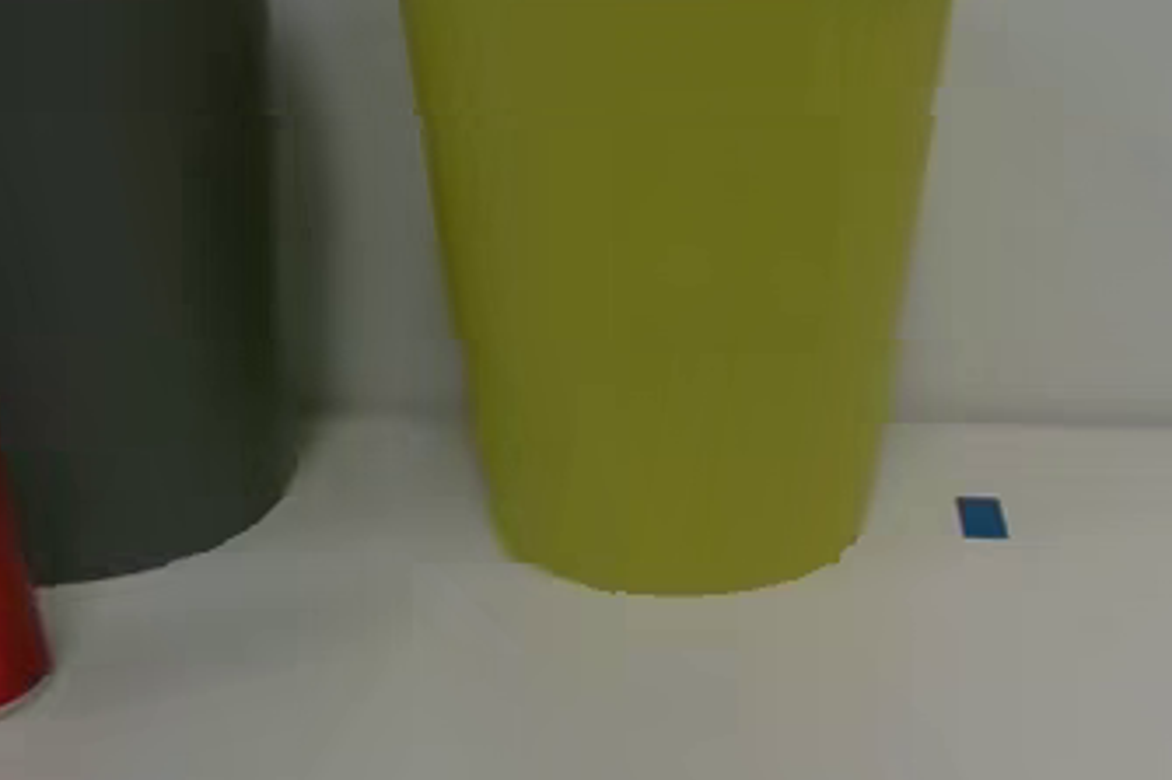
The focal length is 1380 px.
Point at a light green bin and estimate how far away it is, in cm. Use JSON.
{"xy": [683, 250], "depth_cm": 44.8}
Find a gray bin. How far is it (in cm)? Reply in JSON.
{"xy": [103, 250], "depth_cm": 45.7}
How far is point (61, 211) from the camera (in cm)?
44.3
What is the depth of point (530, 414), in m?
0.496
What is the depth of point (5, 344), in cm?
45.3
